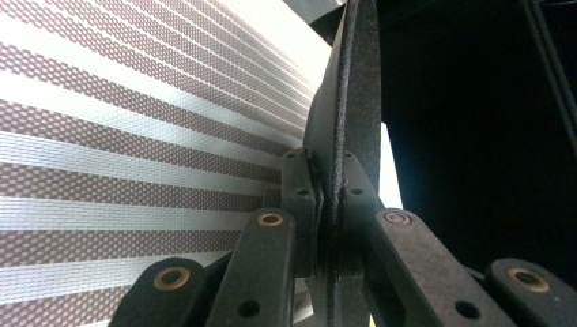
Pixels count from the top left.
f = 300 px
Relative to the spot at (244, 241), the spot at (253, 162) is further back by 14.3 centimeters.
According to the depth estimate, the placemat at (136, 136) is 14.1 centimeters from the camera.
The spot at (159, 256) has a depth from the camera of 13.7 centimeters.
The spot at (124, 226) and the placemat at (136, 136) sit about 4.3 centimeters from each other.
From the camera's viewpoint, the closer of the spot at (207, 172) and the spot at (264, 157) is the spot at (207, 172).
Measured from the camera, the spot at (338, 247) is 7.9 centimeters away.
